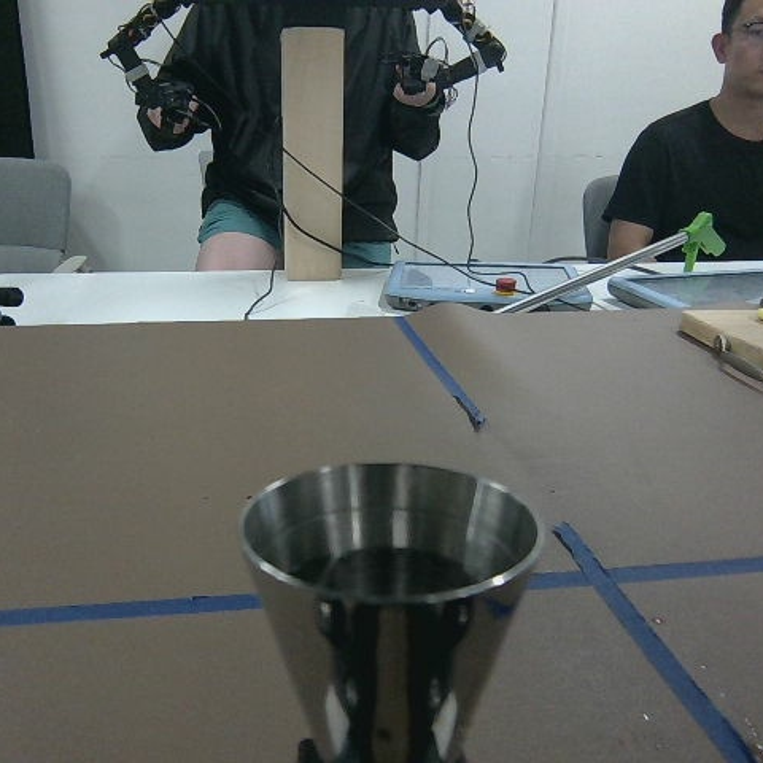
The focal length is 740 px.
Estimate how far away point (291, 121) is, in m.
1.182
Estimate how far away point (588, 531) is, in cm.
34.4
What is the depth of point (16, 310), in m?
1.090
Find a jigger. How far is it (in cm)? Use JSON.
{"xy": [391, 568], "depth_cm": 18.9}
